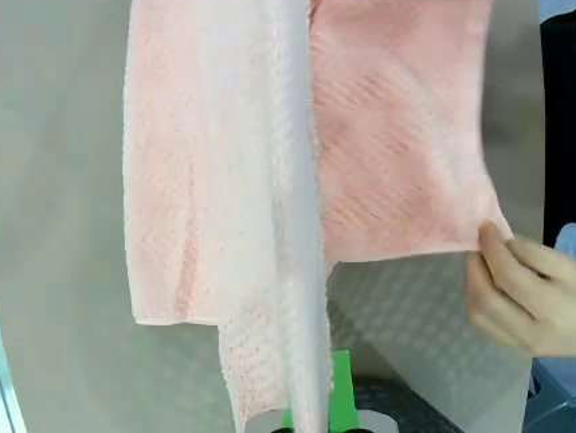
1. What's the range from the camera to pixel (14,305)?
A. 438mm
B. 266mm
A.
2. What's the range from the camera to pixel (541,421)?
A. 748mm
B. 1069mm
B.
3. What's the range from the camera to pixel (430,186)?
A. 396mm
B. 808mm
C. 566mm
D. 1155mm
A.
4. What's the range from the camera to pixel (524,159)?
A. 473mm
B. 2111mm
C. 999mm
A.
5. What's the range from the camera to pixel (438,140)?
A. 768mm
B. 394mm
B.
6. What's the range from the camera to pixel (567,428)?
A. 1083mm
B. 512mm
A.
